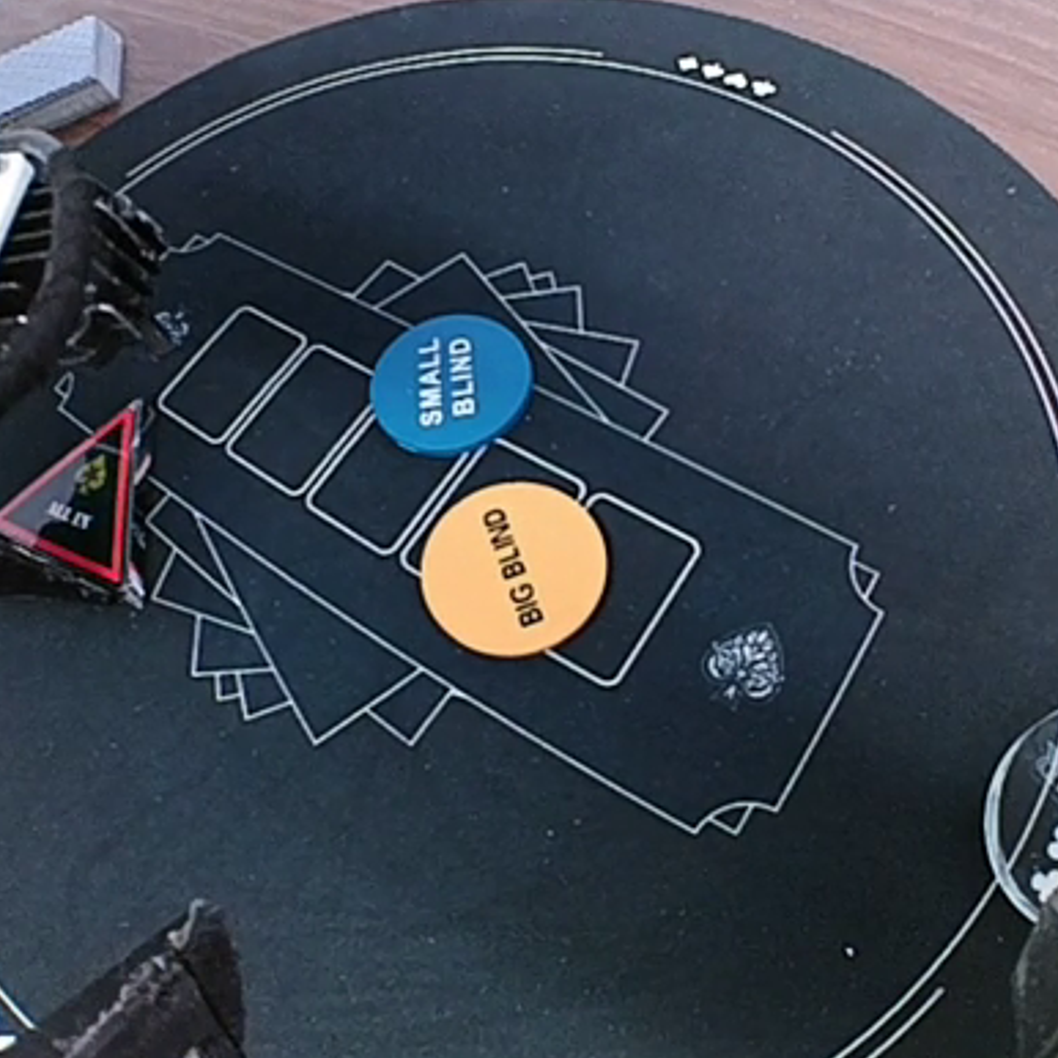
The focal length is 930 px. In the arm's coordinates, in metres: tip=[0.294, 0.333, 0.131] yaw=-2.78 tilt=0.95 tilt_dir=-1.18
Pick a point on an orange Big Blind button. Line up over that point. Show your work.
Orange Big Blind button: at (516, 566)
Spot straight below the gripper: (666, 977)
Offset right in the image ≈ -0.037 m
Offset up in the image ≈ 0.104 m
Image right, in the arm's axes = (cos(yaw), sin(yaw)) = (cos(-2.78), sin(-2.78)) = (-0.935, -0.354)
Image up, in the arm's axes = (-sin(yaw), cos(yaw)) = (0.354, -0.935)
Move = offset right · image right + offset up · image up = -0.037 · (-0.935, -0.354) + 0.104 · (0.354, -0.935) = (0.071, -0.084) m
Target = tip + move = (0.294, 0.333) + (0.071, -0.084) = (0.365, 0.249) m
Distance to move = √(0.071² + (-0.084)²) = 0.110 m
Lined up before moving (within 0.02 m)? 0.110 ≥ 0.02, so no
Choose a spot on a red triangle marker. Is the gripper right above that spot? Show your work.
Red triangle marker: at (67, 519)
Spot straight below the gripper: (666, 977)
Offset right in the image ≈ -0.177 m
Offset up in the image ≈ 0.118 m
Image right, in the arm's axes = (cos(yaw), sin(yaw)) = (cos(-2.78), sin(-2.78)) = (-0.935, -0.354)
Image up, in the arm's axes = (-sin(yaw), cos(yaw)) = (0.354, -0.935)
Move = offset right · image right + offset up · image up = -0.177 · (-0.935, -0.354) + 0.118 · (0.354, -0.935) = (0.207, -0.048) m
Target = tip + move = (0.294, 0.333) + (0.207, -0.048) = (0.501, 0.285) m
Distance to move = √(0.207² + (-0.048)²) = 0.212 m
Lined up (within 0.02 m)? 0.212 ≥ 0.02, so no
